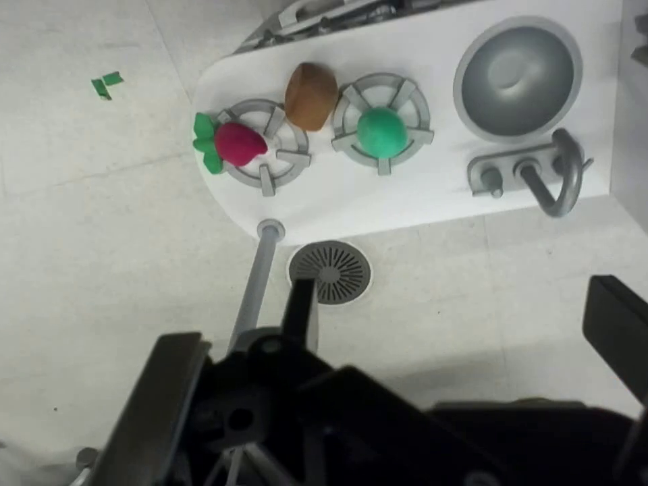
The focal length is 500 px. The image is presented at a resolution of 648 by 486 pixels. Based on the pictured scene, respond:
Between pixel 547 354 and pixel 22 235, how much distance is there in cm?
155.1

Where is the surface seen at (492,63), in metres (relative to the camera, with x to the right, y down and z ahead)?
(0.214, -0.228, 0.614)

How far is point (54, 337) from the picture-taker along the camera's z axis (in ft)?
5.473

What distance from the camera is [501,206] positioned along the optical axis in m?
0.713

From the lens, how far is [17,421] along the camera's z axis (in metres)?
1.931

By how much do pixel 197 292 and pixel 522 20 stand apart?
119.4cm

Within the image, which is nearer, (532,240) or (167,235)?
(532,240)

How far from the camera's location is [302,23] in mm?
687

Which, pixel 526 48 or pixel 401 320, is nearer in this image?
pixel 526 48

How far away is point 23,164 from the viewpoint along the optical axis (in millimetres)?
1347

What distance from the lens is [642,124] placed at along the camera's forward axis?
0.550 meters

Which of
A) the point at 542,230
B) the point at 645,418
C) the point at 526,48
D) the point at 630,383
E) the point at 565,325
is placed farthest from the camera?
the point at 565,325

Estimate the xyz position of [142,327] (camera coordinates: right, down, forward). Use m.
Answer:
(-0.566, 0.264, 1.608)

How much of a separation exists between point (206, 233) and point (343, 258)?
1.280 ft

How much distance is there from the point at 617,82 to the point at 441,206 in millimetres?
278

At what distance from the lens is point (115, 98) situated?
1227 mm

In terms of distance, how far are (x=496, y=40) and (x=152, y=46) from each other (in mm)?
833

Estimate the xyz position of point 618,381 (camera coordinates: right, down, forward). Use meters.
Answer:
(0.915, 0.431, 1.465)

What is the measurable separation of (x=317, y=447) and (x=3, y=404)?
2.196 metres

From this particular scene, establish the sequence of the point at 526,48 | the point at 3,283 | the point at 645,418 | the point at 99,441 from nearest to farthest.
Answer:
1. the point at 645,418
2. the point at 526,48
3. the point at 3,283
4. the point at 99,441

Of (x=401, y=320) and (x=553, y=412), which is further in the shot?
(x=401, y=320)

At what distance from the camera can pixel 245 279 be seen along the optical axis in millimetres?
1473

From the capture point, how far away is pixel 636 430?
0.076m
